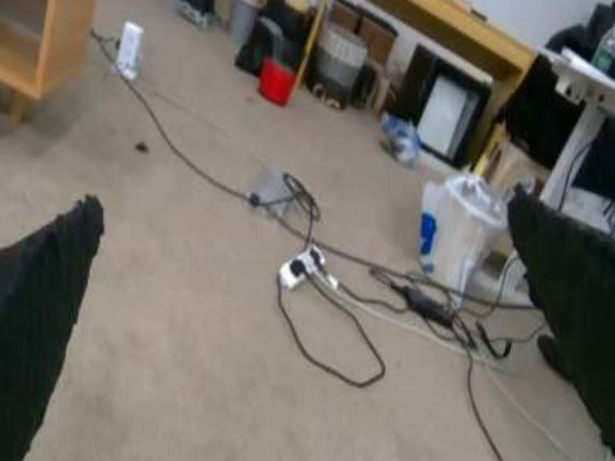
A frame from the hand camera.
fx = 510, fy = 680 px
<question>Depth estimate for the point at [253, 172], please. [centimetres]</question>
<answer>189 centimetres</answer>
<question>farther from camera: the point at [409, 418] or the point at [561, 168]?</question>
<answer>the point at [561, 168]</answer>
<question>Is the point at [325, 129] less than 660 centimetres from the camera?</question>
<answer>yes</answer>
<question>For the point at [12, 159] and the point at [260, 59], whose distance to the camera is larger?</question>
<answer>the point at [260, 59]</answer>
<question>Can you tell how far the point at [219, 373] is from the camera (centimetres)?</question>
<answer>102 centimetres</answer>
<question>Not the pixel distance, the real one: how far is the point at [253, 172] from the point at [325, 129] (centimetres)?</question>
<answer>100 centimetres</answer>
